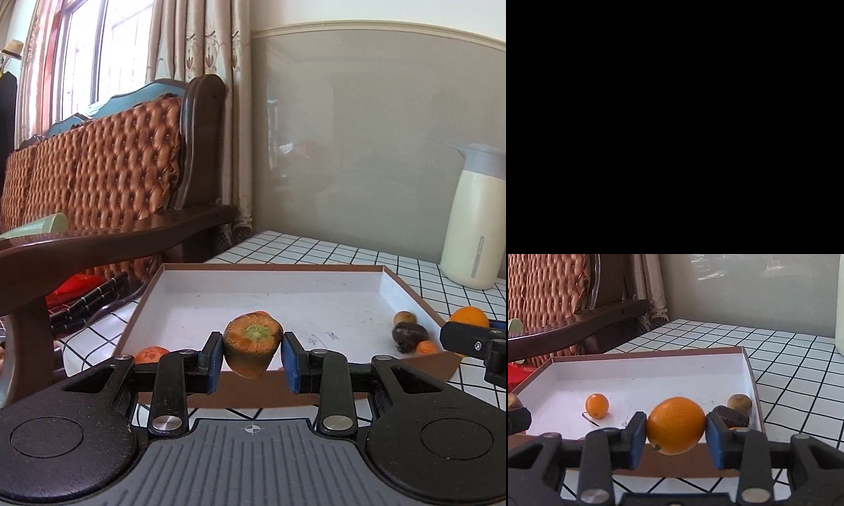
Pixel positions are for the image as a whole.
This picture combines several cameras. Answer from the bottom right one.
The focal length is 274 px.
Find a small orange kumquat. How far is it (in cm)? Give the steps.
Location: (597, 405)
Edges: (584, 406), (609, 406)
Span in pixels = 609 - 584 = 25 px
Actual span ≈ 3.1 cm
Distance from the camera = focal length · actual span / span in pixels = 274 · 3.1 / 25 = 34.0 cm
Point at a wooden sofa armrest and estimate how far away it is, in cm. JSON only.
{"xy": [518, 347], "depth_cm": 47.2}
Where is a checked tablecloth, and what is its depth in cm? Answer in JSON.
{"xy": [829, 383], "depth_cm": 35.5}
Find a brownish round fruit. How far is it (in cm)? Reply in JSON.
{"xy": [739, 402], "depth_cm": 30.8}
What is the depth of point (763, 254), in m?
0.57
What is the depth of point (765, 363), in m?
0.44
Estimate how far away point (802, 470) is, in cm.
7.0
